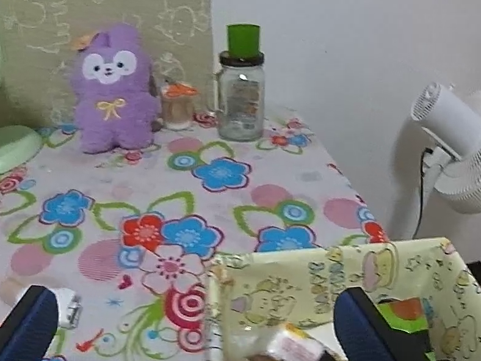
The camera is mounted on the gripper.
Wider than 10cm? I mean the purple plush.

yes

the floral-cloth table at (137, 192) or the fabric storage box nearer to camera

the fabric storage box

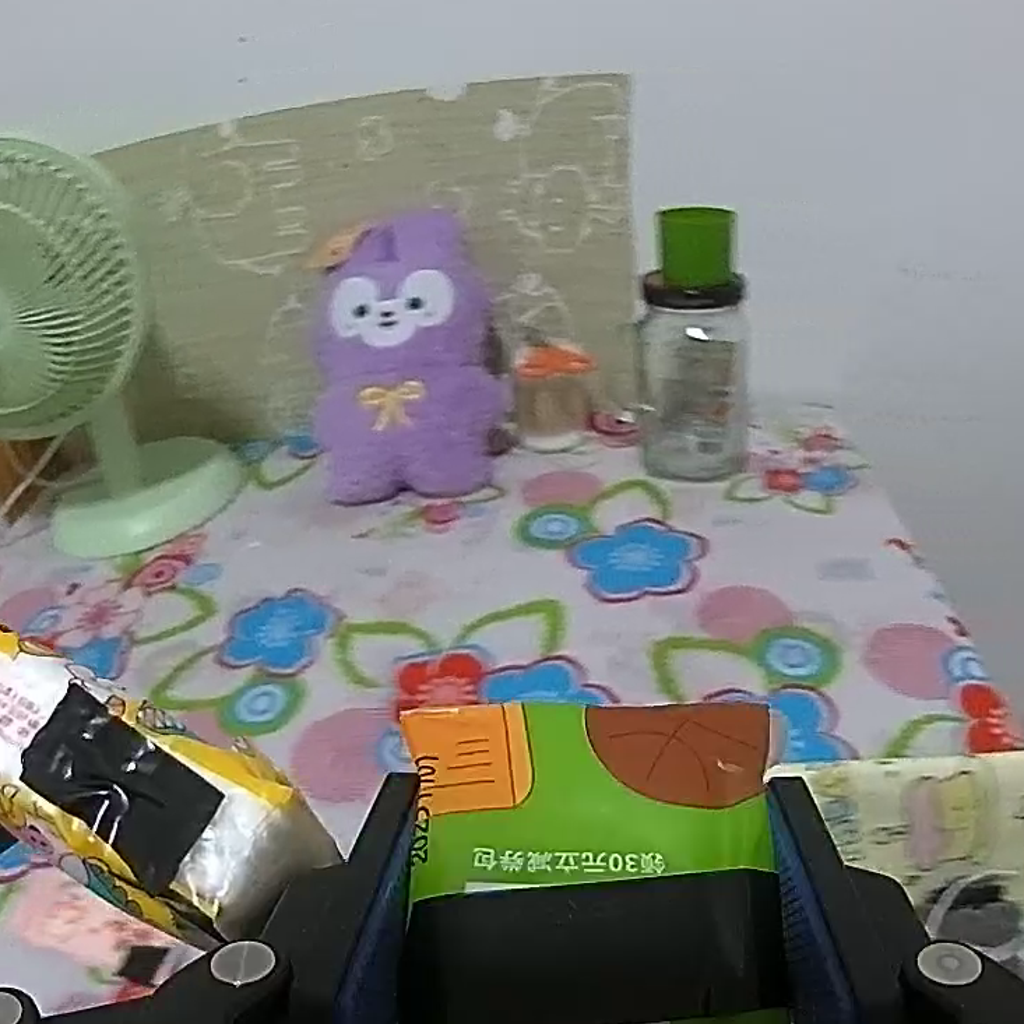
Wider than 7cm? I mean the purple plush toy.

yes

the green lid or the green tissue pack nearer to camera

the green tissue pack

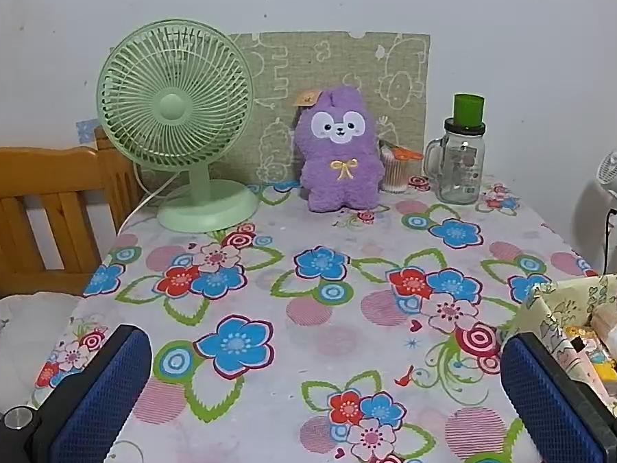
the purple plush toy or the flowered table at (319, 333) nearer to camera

the flowered table

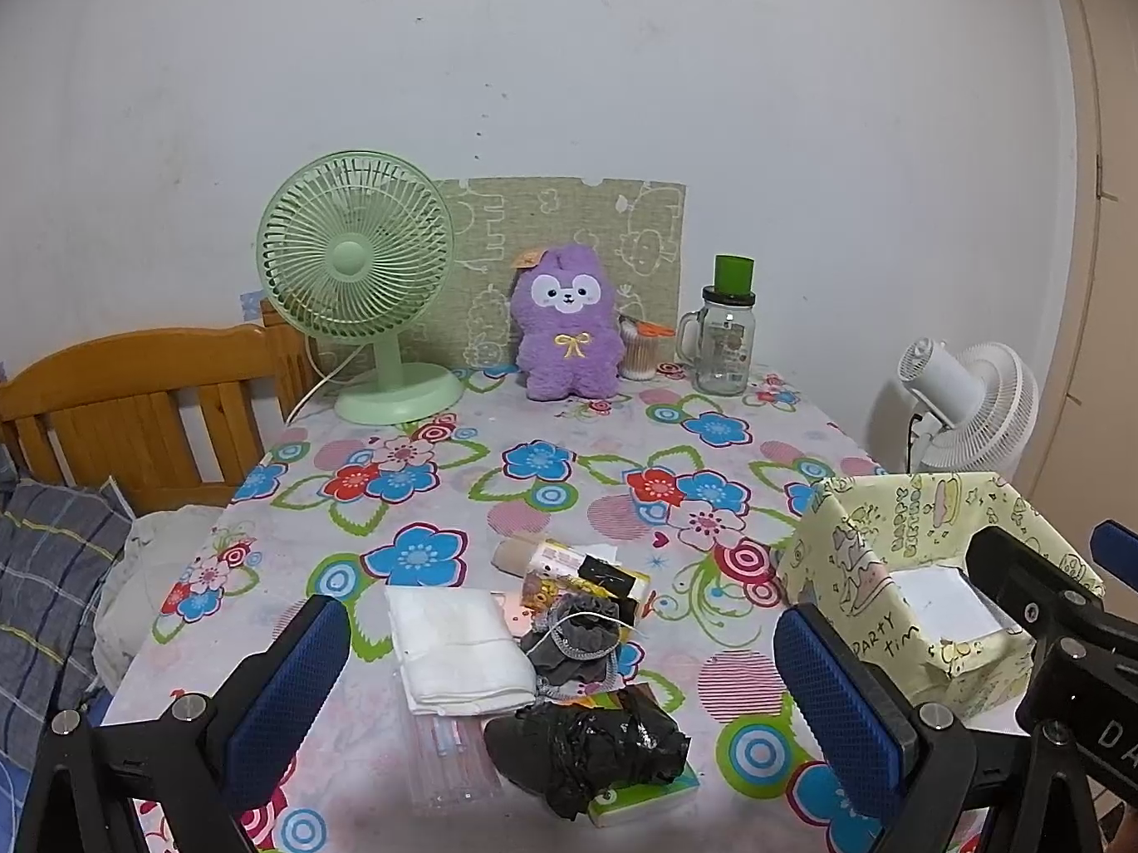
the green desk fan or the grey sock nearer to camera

the grey sock

